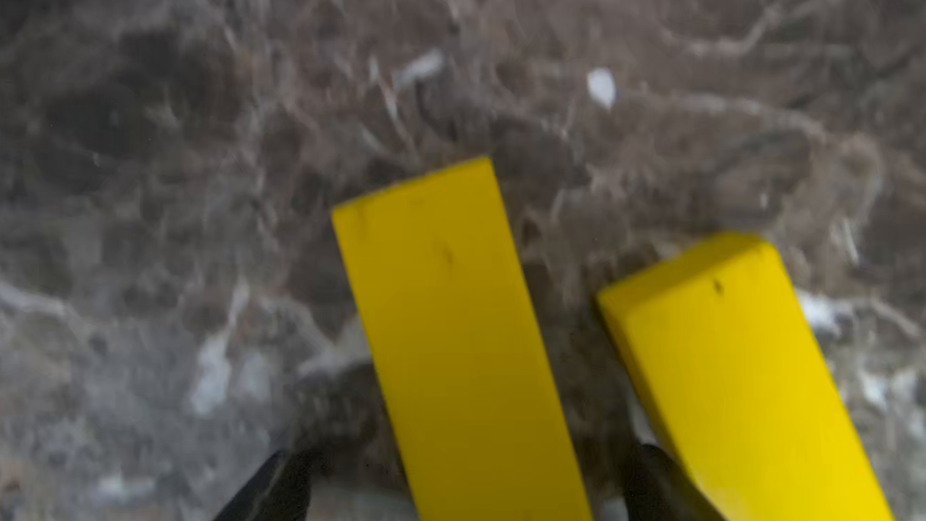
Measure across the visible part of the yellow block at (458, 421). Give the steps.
Real span: about 2.8 cm
Opposite edges: (397, 439), (556, 393)
Apparent span = sqrt((556 - 397)^2 + (439 - 393)^2) = 166 px
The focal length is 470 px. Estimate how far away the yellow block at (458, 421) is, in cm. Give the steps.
Distance = focal length * real span / apparent span = 470 * 2.8 / 166 = 7.9 cm
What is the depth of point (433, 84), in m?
0.096
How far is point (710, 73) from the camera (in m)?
0.095
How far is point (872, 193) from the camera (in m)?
0.094
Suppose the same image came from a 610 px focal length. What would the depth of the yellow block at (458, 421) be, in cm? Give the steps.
Distance = focal length * real span / apparent span = 610 * 2.8 / 166 = 10.3 cm
